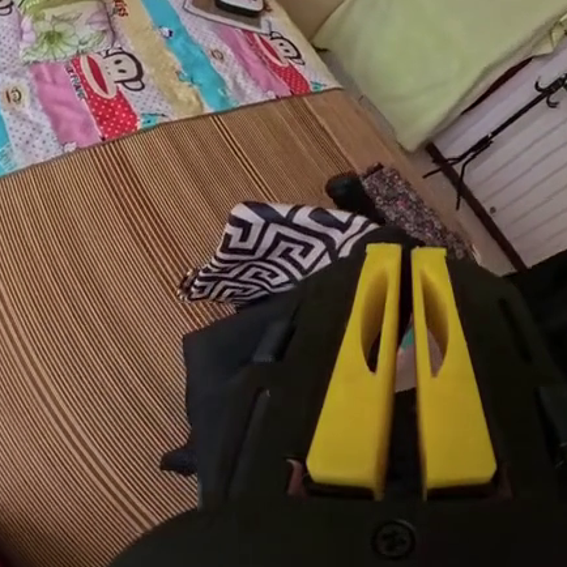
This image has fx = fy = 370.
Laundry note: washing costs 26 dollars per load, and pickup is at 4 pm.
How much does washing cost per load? 26 dollars
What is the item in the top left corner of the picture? It is a colourful cloth, like a quilt or blanket, printed with cartoon monkey faces.
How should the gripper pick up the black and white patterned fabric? Pinch a raised fold gently and lift slowly, so it doesn't drag the dark cloth beside it.
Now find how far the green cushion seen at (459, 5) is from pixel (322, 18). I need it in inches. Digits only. 33.2
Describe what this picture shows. A gripper with yellow fingers is held over a bed with a striped brown mat, where some dark and patterned clothes lie near a colourful cartoon-print cloth and a pale green pillow or cushion.
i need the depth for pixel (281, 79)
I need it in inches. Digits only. 46.8
